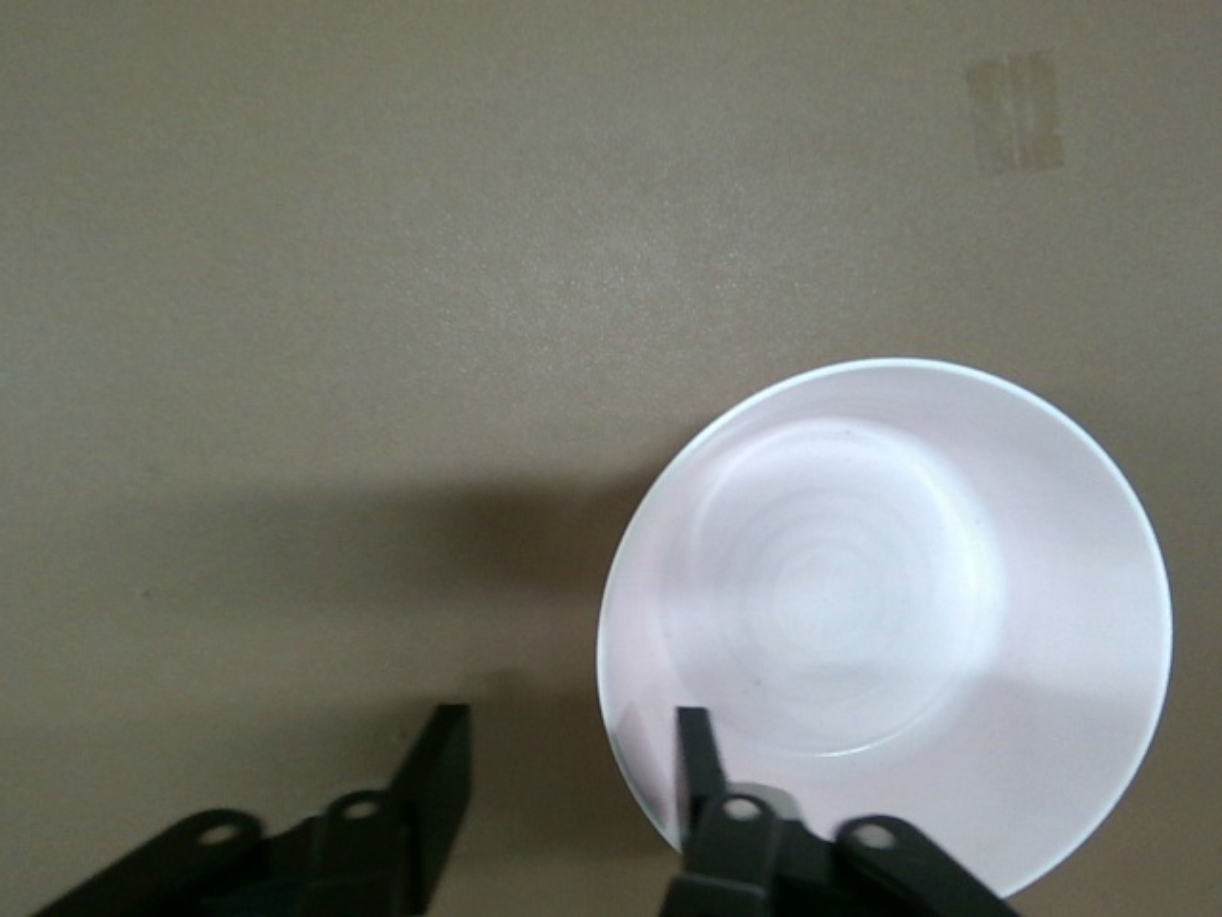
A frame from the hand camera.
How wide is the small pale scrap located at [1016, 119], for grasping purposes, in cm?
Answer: 2.1 cm
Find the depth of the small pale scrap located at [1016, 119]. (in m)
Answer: 0.183 m
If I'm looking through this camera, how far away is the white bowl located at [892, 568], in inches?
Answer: 7.5 in
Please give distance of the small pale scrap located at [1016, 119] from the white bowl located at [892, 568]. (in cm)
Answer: 11.6 cm
